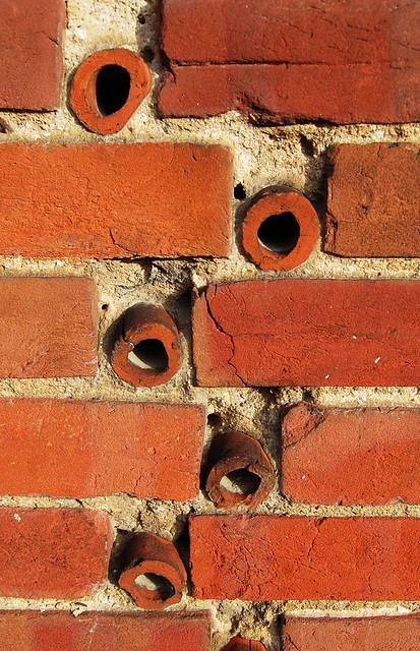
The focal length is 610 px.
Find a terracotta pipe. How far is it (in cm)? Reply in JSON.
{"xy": [109, 90], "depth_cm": 38.4}
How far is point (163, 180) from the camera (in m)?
0.361
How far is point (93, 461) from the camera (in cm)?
38.6
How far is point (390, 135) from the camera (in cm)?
36.1
